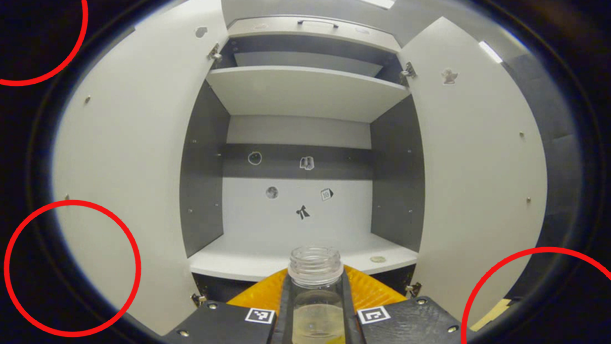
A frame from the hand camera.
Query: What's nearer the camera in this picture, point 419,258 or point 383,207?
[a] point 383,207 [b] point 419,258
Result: b
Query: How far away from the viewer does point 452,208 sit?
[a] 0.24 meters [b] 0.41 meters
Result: a
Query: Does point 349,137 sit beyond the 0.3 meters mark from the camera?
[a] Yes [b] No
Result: a
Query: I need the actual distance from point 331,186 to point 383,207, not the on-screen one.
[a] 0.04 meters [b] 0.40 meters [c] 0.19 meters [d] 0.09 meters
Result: c
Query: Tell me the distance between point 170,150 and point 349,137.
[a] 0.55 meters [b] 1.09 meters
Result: a
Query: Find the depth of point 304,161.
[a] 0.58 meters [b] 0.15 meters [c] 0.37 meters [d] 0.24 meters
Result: a
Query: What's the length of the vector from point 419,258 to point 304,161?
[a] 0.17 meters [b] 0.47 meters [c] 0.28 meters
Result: b
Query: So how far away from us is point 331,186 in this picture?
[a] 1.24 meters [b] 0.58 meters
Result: b
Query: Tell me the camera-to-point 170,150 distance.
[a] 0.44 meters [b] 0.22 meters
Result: b
